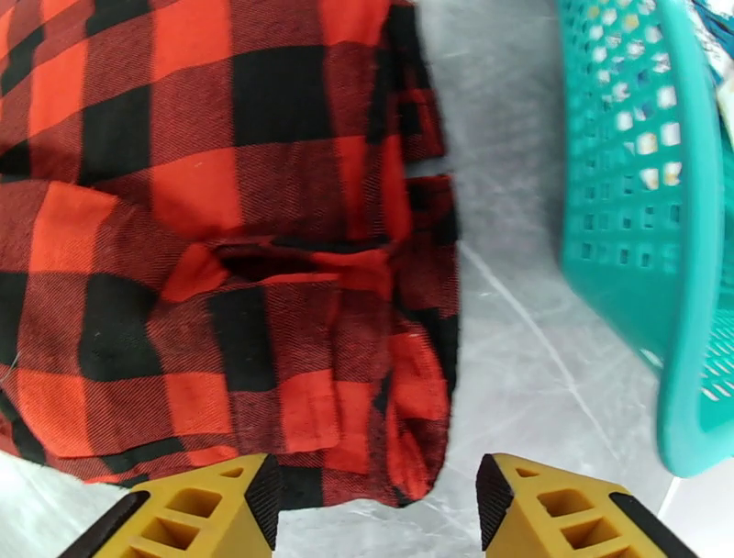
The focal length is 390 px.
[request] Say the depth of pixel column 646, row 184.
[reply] about 8.4 centimeters
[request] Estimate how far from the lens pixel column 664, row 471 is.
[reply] about 19.3 centimeters
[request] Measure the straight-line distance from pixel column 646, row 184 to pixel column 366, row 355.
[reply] about 10.9 centimeters
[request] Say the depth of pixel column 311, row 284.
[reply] about 12.6 centimeters
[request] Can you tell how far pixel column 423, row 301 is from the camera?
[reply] about 15.0 centimeters
